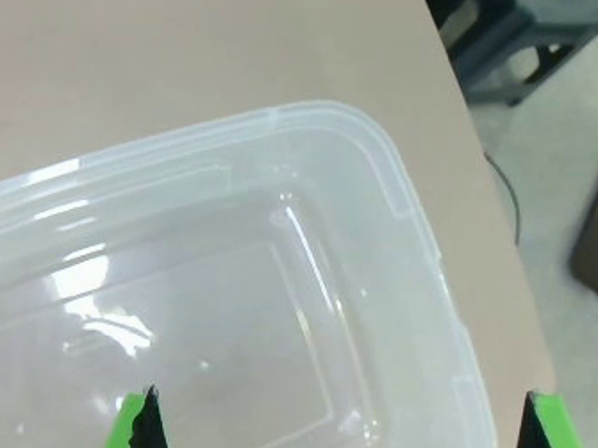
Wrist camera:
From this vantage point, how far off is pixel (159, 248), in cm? 35.9 centimeters
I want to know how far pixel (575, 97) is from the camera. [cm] 151.8 centimeters
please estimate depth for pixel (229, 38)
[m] 0.388 meters
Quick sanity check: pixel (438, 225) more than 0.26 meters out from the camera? Yep
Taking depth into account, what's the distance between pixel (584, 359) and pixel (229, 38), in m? 1.332 meters
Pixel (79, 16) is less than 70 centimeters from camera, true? Yep
